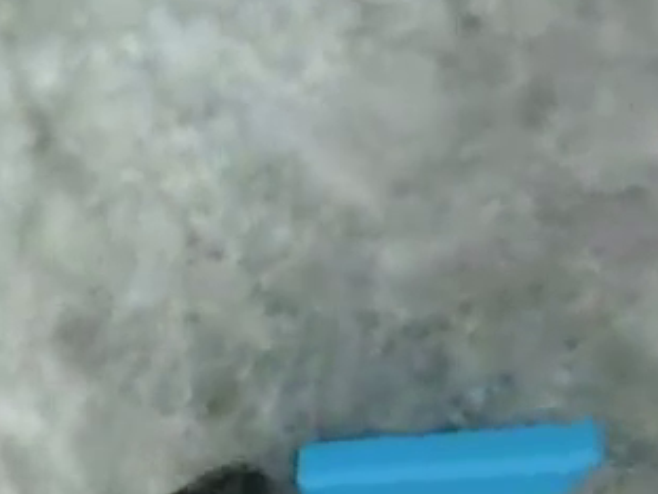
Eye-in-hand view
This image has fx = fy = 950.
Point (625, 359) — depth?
That's 109 mm.
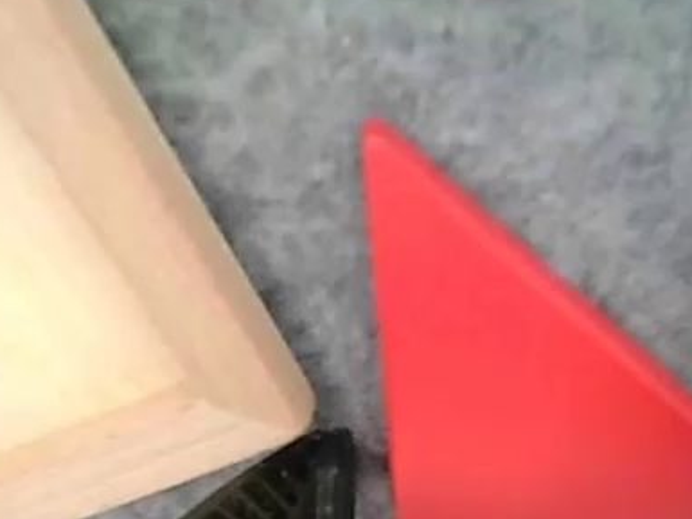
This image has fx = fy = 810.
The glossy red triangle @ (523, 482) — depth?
That's 106 mm.
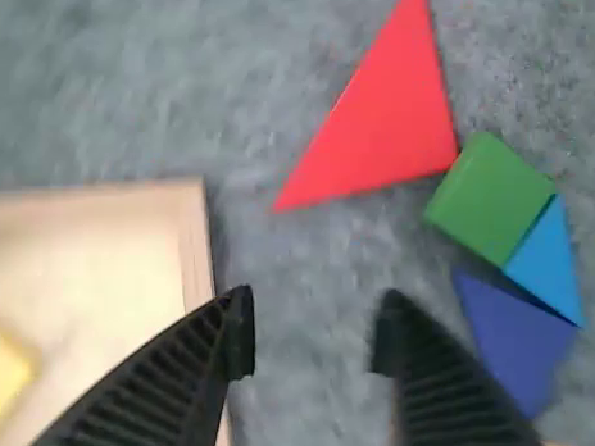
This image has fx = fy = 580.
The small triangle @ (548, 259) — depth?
That's 204 mm.
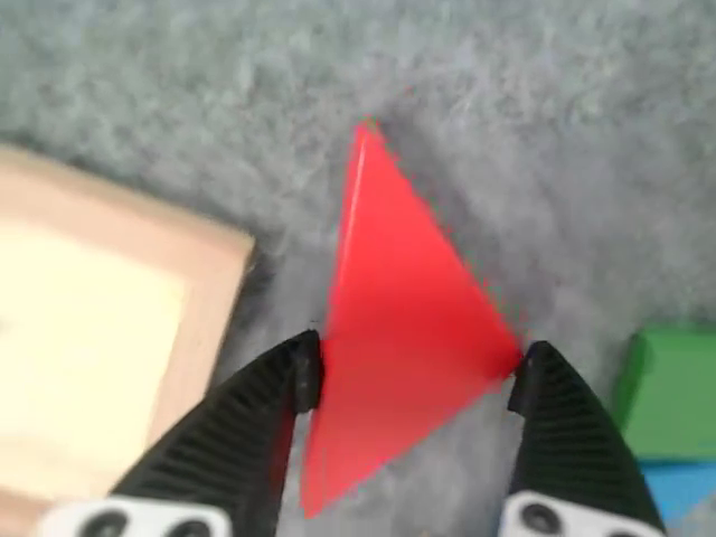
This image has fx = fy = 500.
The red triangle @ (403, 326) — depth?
That's 110 mm.
